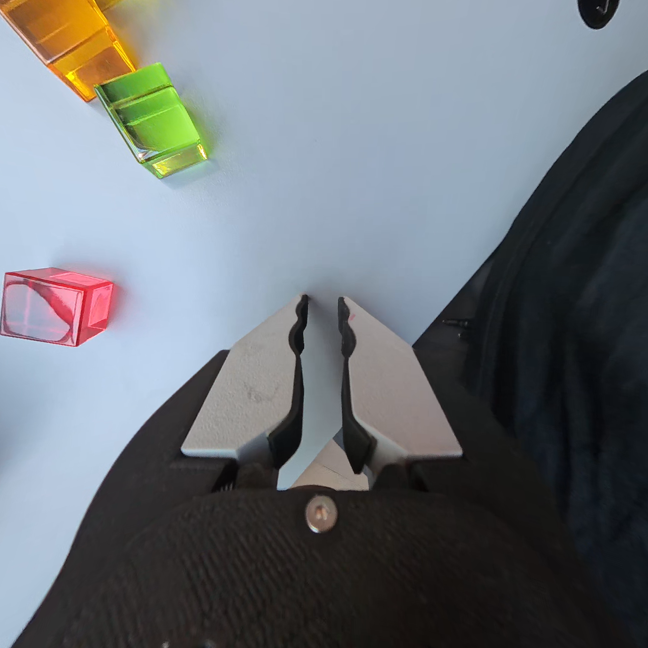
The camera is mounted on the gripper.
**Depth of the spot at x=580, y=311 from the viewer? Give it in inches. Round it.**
I'd estimate 5 in.

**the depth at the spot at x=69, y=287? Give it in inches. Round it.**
It's roughly 4 in from the lens.

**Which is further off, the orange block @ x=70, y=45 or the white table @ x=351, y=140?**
It would be the white table.

